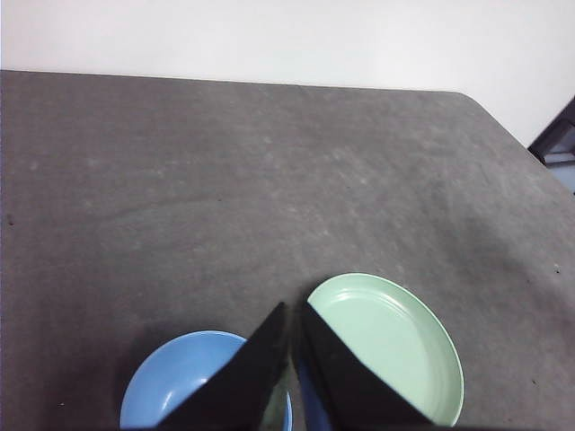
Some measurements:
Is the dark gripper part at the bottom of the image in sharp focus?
No, it looks blurry compared with the dishes and the tabletop.
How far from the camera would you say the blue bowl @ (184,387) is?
381 mm.
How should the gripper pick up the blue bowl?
Gently pinch its rim
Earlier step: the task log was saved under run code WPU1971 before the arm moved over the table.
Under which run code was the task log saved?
Run code WPU1971
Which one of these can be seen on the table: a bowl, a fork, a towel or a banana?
Bowl
